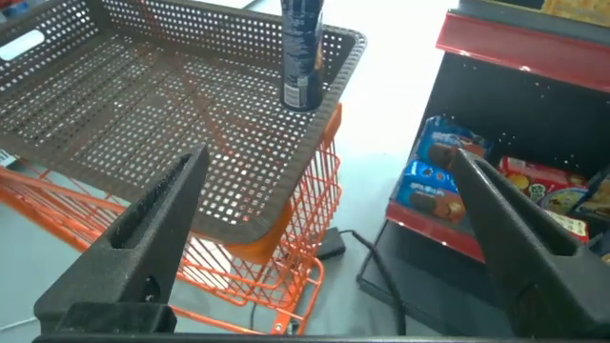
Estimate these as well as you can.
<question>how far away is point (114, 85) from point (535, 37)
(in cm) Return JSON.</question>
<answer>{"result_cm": 59.2}</answer>
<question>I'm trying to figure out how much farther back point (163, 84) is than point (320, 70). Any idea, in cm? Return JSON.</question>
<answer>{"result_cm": 11.2}</answer>
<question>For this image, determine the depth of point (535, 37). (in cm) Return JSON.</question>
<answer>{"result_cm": 32.8}</answer>
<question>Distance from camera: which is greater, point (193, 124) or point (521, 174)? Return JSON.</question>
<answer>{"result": "point (521, 174)"}</answer>
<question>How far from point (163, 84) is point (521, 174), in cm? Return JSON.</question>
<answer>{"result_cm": 67.3}</answer>
